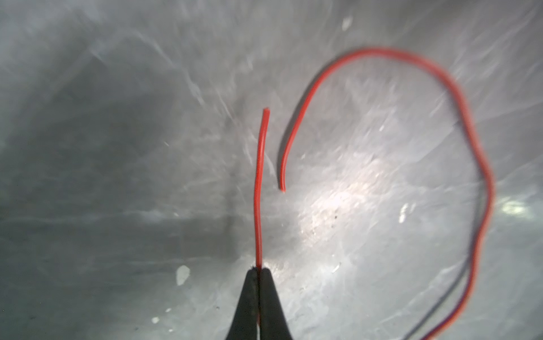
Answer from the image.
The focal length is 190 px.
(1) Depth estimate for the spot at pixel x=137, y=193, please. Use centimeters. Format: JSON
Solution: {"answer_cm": 12.0}
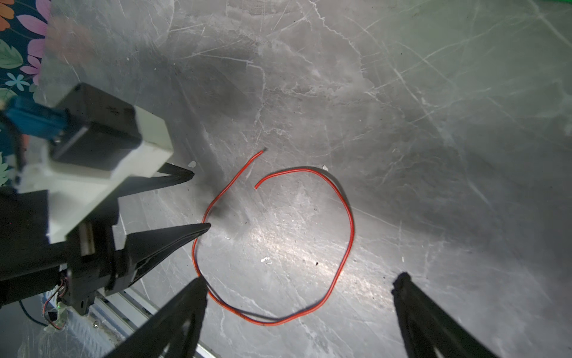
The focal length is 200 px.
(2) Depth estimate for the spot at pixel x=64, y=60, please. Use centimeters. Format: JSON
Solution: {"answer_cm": 39.4}
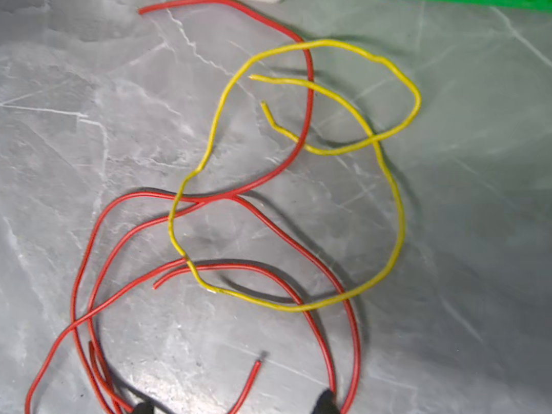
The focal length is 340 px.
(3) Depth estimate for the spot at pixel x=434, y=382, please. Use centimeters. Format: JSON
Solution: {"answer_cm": 16.5}
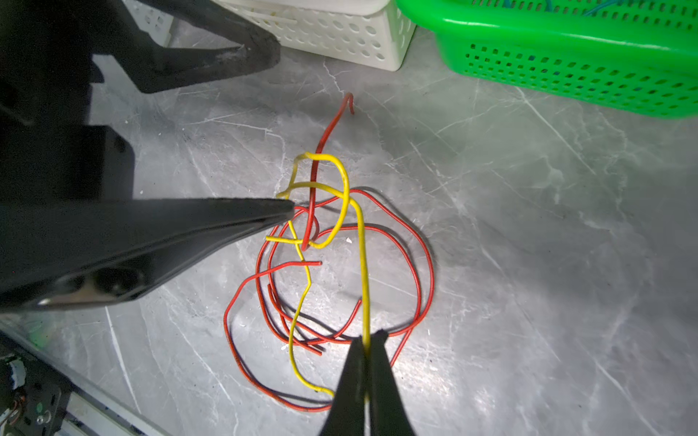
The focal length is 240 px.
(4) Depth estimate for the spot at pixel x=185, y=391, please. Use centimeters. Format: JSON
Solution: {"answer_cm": 26.0}
